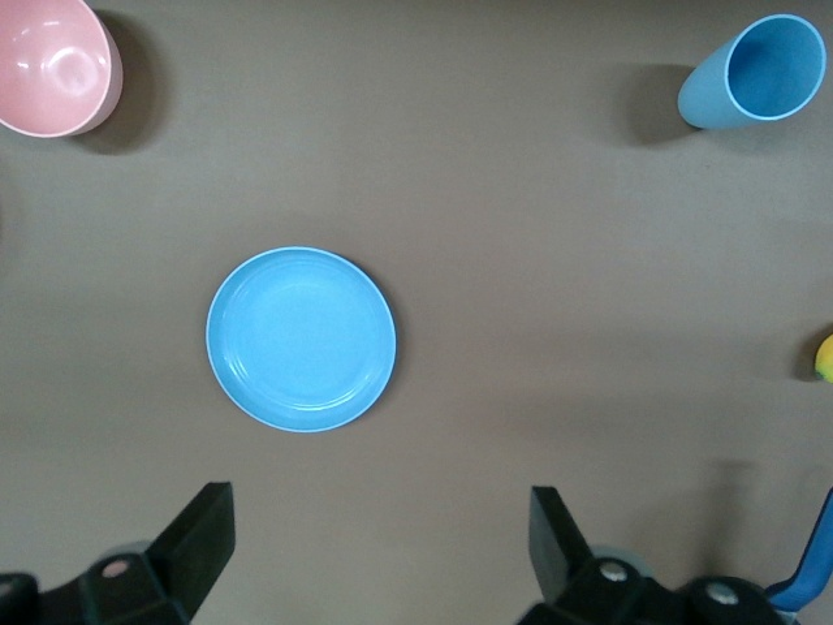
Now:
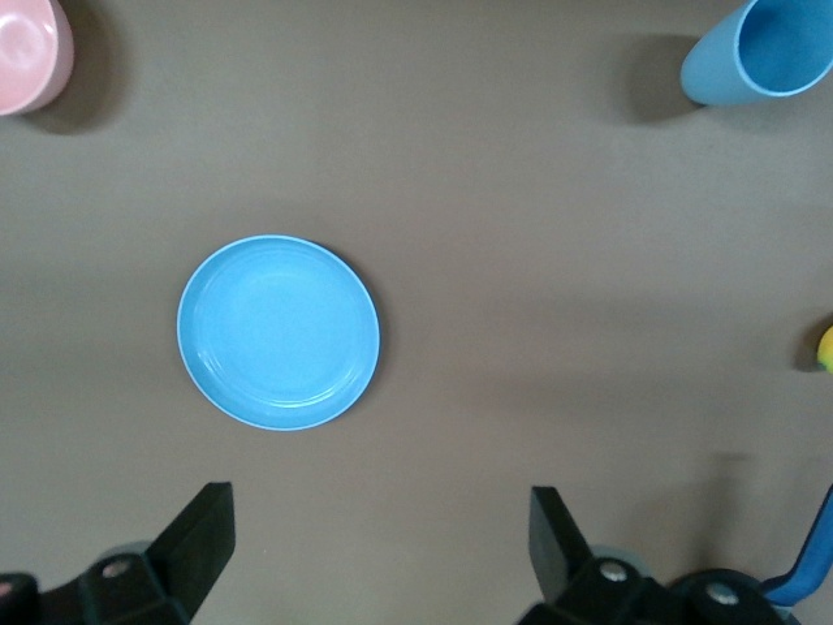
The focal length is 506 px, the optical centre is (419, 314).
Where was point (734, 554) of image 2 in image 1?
[739, 561]
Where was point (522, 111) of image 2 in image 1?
[530, 133]
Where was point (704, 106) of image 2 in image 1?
[701, 129]
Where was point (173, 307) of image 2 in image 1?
[202, 314]
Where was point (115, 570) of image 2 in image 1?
on the gripper
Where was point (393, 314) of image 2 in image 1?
[409, 322]
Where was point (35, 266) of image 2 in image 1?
[77, 274]
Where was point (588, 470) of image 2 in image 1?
[595, 475]
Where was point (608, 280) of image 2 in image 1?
[612, 292]
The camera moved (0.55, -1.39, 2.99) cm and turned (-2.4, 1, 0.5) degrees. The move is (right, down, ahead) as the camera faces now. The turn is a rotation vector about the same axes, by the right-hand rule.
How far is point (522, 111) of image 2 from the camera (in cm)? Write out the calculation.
Same point in image 1: (530, 133)
Lens distortion: small
With the camera's turn undone = (530, 133) rotated by (2.4, -1, -0.5) degrees = (521, 108)
Parallax in y = 108 − 111 = -3 px, too small to triangulate
Estimated depth ≈ 46.6 cm
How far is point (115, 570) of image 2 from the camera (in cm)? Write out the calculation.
Same point in image 1: it moves with the camera, so can't triangulate
Estimated depth ≈ 10.4 cm
